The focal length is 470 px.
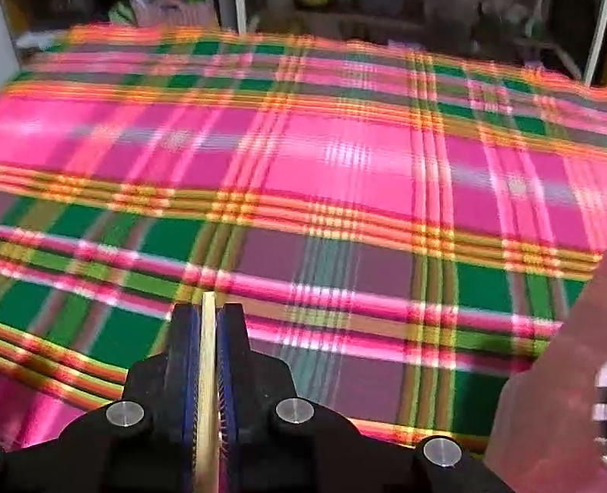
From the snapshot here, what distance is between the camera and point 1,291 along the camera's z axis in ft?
0.85

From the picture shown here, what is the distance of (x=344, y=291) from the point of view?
27.5 cm

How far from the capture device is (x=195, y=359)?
0.318 feet

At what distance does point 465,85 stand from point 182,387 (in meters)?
0.46

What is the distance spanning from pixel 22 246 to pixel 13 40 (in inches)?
49.75

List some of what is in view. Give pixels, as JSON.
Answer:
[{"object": "pink acrylic utensil holder", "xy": [555, 408]}]

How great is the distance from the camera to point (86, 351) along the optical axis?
0.24 metres

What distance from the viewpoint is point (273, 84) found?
433 mm

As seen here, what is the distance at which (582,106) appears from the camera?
0.45 meters

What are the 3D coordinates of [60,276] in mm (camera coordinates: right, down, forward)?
(-152, 21, 271)

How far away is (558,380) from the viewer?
16.7cm

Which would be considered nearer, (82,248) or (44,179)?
(82,248)

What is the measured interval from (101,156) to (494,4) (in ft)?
4.50

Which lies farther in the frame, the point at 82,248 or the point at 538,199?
the point at 538,199

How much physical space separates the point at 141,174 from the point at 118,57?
0.23 m

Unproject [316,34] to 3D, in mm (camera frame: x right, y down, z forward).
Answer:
(64, -684, 1449)

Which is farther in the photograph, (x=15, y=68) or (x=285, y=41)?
(x=15, y=68)

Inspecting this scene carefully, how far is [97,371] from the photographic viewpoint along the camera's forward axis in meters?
0.23
